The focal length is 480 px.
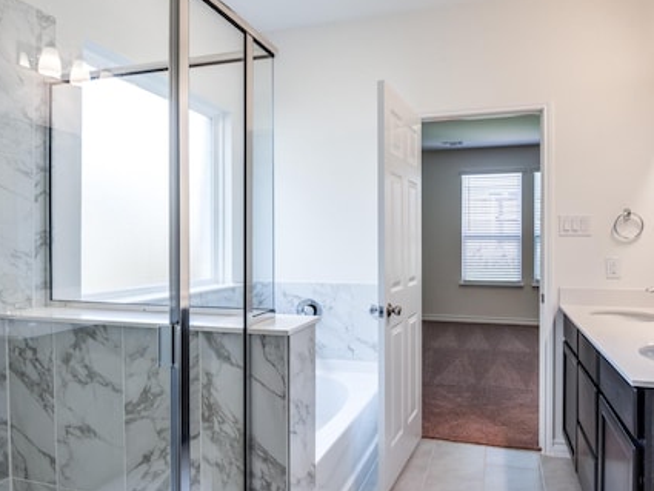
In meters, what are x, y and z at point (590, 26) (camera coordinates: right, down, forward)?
(1.48, -1.22, 2.64)

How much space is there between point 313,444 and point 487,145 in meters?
5.55

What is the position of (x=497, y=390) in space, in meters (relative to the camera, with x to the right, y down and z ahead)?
(1.41, 1.19, 3.85)

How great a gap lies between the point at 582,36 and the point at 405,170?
126 cm

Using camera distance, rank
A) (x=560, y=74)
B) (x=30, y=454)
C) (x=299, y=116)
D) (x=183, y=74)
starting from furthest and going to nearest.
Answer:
(x=299, y=116) → (x=560, y=74) → (x=30, y=454) → (x=183, y=74)

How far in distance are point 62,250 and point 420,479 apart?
6.49ft

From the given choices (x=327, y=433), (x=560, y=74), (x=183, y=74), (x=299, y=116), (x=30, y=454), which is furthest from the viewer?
(x=299, y=116)

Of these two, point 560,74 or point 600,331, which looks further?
point 560,74

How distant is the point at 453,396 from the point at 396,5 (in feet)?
9.21

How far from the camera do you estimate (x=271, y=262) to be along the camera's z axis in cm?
207

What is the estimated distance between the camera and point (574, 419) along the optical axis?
2.25 meters

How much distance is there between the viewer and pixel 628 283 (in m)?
2.57

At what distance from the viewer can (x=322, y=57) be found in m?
3.19

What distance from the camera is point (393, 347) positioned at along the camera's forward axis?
7.87 ft

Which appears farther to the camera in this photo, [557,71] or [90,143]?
[557,71]

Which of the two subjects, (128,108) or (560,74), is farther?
(560,74)

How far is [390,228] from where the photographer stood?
2346 mm

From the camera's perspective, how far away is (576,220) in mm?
2656

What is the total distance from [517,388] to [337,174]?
236 cm

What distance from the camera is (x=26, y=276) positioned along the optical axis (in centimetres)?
187

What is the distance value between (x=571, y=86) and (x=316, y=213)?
170cm

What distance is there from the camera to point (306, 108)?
323cm

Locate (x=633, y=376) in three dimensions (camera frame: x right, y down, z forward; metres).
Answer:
(0.87, 0.37, 1.31)
